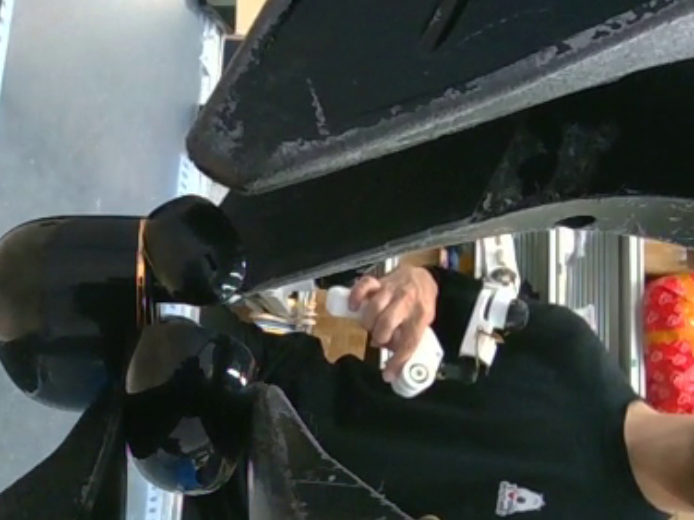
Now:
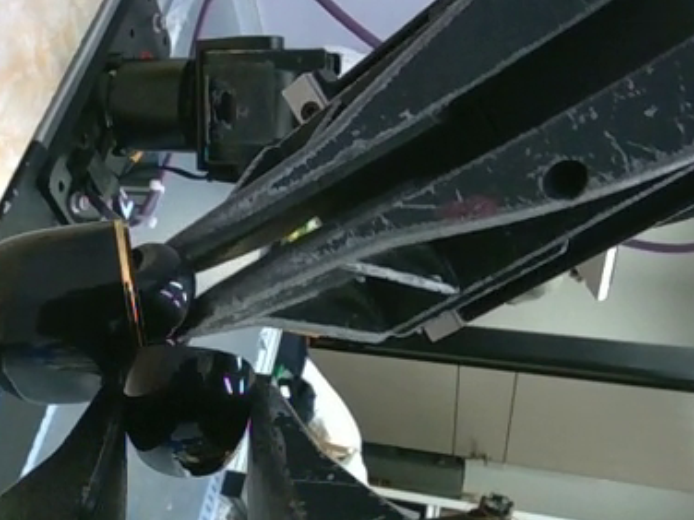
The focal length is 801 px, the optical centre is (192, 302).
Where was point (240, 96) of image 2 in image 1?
out of view
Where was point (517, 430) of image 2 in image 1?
hidden
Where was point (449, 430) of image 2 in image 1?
hidden
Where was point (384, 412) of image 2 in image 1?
hidden
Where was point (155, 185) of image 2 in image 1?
out of view
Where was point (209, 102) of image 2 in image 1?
out of view
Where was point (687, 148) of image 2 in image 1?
out of view
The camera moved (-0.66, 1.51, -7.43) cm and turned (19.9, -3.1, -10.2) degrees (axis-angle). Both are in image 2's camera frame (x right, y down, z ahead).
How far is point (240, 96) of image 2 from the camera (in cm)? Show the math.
Match in image 1: out of view, so can't triangulate
Depth by eye: about 47.4 cm
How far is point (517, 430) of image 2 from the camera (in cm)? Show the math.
Match in image 1: hidden, so can't triangulate
Depth by eye: about 420.7 cm
